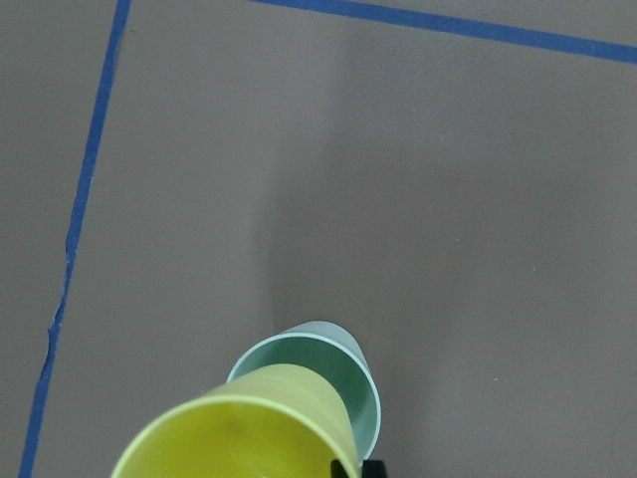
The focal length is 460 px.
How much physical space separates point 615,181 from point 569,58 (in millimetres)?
82

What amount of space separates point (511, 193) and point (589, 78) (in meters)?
0.086

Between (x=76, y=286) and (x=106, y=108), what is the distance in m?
0.128

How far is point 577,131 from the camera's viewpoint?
0.938 feet

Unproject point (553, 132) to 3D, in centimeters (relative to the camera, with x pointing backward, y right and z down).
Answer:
(-28.8, 14.8, -6.5)

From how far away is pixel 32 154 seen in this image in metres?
0.331

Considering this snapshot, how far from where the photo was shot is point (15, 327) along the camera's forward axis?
33.3cm

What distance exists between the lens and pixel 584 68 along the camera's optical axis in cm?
28.5

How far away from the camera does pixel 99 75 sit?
324 mm

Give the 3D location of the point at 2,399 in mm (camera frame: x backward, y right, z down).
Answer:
(-335, -232, 119)

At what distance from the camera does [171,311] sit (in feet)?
1.046

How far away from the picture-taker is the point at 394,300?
300 mm

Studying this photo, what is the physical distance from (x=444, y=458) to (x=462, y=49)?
0.265m

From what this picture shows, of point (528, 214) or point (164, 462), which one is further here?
point (528, 214)

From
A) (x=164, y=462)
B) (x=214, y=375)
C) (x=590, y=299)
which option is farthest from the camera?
(x=214, y=375)

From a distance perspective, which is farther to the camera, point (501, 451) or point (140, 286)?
point (140, 286)

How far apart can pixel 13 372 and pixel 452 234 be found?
1.074ft

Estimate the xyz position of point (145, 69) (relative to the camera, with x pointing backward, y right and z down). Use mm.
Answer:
(-320, -120, -117)

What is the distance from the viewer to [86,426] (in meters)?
0.327

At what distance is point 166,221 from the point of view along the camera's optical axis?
0.319 m

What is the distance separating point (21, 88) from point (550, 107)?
14.37 inches

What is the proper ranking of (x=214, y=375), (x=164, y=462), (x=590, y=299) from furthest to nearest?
(x=214, y=375)
(x=590, y=299)
(x=164, y=462)
